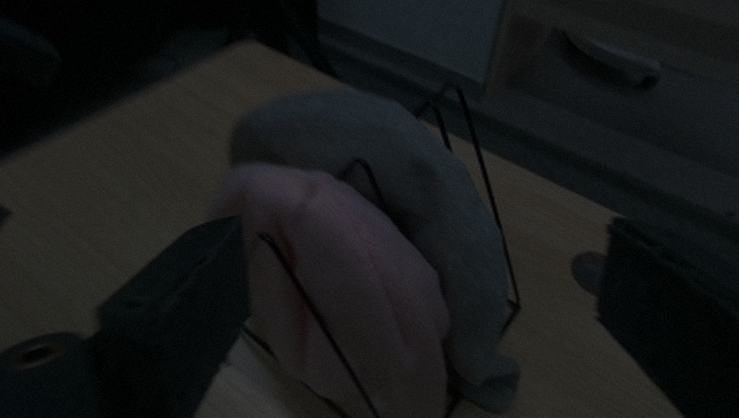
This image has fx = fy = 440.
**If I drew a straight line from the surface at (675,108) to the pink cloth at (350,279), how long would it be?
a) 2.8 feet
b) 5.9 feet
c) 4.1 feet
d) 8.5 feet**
b

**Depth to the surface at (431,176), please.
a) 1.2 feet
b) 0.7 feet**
b

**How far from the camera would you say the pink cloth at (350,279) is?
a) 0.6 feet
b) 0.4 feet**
a

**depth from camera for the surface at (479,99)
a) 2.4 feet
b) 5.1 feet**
b

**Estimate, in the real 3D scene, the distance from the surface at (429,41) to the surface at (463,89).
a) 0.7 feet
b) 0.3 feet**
a

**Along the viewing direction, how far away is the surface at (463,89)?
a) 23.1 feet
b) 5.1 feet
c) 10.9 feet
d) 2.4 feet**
b

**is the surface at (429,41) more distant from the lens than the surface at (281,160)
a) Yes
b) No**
a

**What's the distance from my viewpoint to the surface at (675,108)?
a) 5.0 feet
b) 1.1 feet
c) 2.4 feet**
a

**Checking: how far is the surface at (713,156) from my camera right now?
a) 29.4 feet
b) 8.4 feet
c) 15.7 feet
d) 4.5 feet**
d

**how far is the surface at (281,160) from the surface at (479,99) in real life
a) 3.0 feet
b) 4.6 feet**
b

